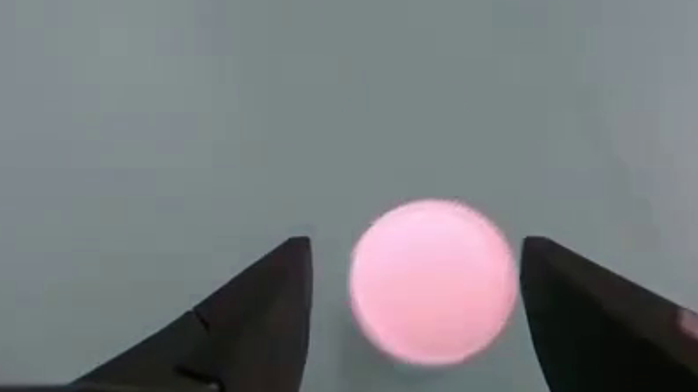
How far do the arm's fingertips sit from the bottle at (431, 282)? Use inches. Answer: About 0.7 in straight-line.
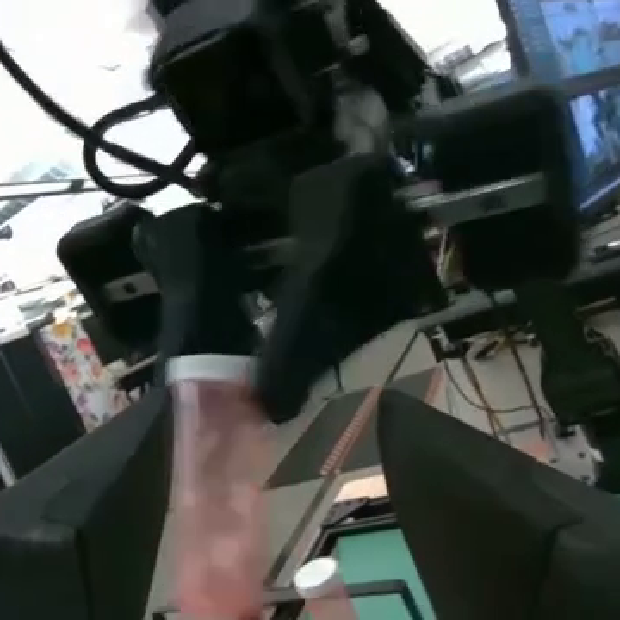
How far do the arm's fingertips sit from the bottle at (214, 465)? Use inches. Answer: About 1.1 in straight-line.
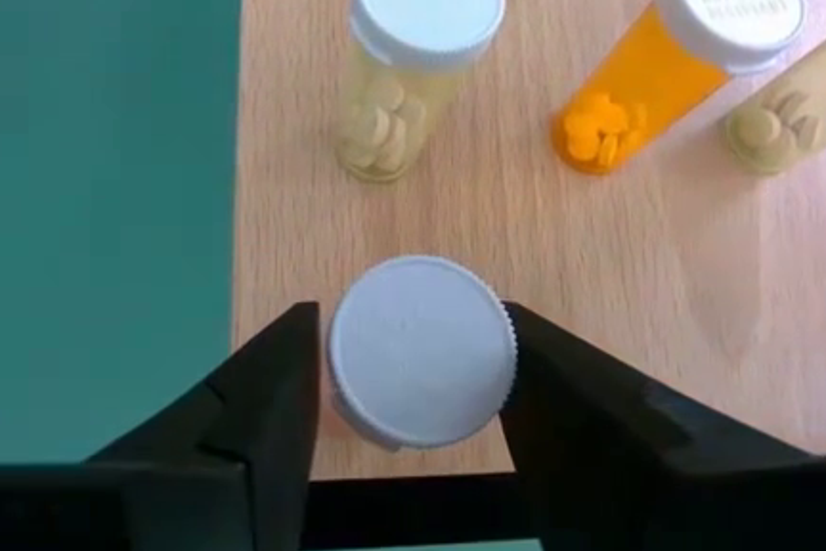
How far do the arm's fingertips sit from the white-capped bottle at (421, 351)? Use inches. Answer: About 0.9 in straight-line.
